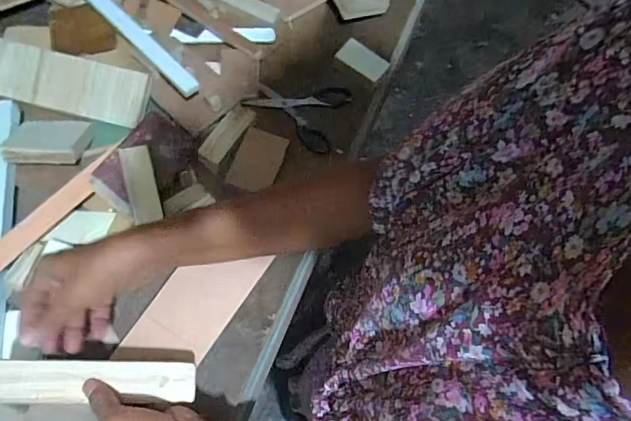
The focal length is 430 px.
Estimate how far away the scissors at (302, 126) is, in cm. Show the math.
Opposite edges: (241, 101), (351, 101)
True size across the view ≈ 13.7 cm
Size in pixels = 351 - 241 = 110 px
Depth = focal length × true size / size in pixels = 430 × 13.7 / 110 = 53.6 cm
